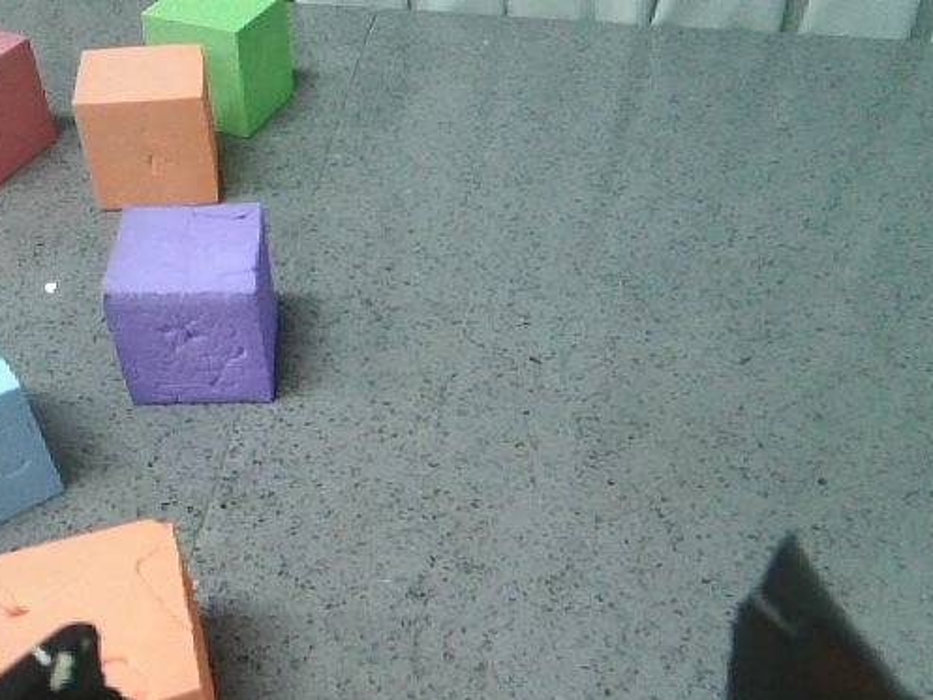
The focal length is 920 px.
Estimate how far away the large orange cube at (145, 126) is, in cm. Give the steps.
Real span ≈ 6.5 cm
Edges: (79, 132), (212, 121)
Span in the image = √((212 − 79)² + (132 − 121)²) = 133 px
Depth = focal length × real span / span in the image = 920 × 6.5 / 133 = 45.0 cm
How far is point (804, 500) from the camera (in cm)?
36.0
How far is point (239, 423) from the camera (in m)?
0.386
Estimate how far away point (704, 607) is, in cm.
32.8
